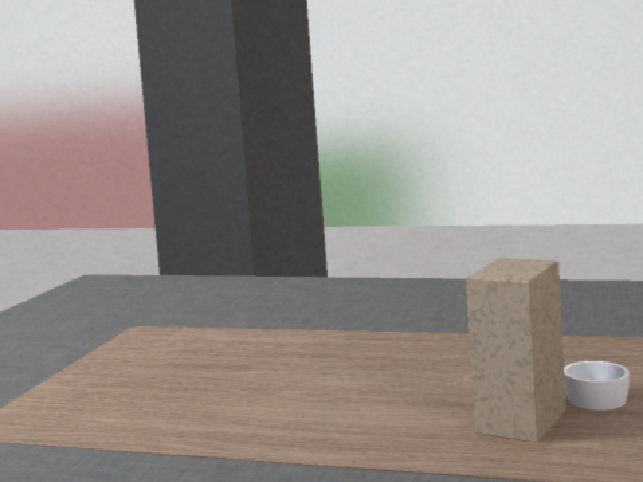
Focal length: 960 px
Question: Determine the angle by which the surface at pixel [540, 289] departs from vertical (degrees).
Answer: 0°

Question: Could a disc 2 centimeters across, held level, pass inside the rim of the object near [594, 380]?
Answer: Yes

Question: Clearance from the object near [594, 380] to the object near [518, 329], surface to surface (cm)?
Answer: 1 centimeter

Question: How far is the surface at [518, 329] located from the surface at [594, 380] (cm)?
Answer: 13 centimeters

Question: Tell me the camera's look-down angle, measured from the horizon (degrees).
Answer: 11°

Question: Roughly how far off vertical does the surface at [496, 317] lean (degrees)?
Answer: 0°

